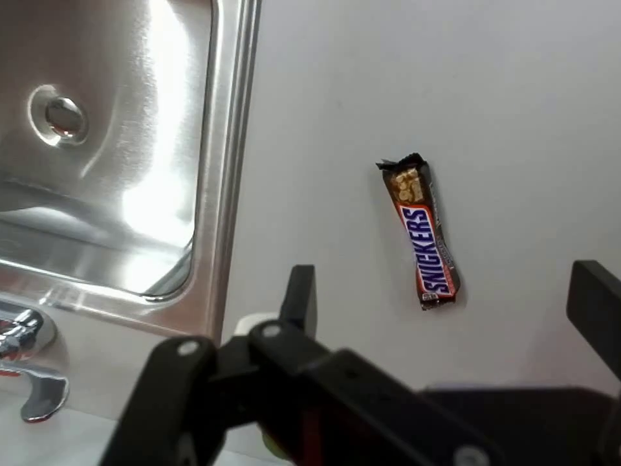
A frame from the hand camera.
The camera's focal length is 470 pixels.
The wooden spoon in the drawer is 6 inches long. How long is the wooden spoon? The wooden spoon is 6 inches long.
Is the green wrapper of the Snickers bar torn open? The Snickers wrapper is mostly brown rather than green, and it looks sealed.
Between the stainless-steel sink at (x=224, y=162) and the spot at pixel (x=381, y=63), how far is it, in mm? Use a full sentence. The spot at pixel (x=381, y=63) and the stainless-steel sink at (x=224, y=162) sit about 145 mm from each other.
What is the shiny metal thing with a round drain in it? It is a stainless-steel sink.
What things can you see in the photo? I can see a Snickers bar on a pale worktop, a metal sink, part of a chrome tap, and the black gripper, with a partly hidden white object behind it.
